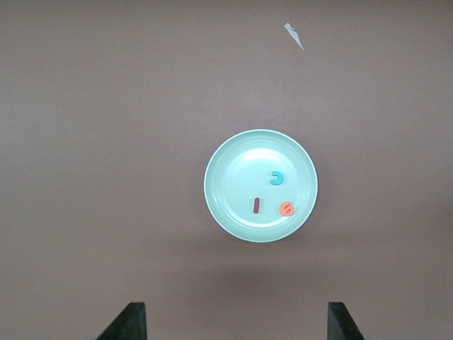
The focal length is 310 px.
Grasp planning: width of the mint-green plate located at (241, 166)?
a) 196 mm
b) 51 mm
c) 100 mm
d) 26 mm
a) 196 mm
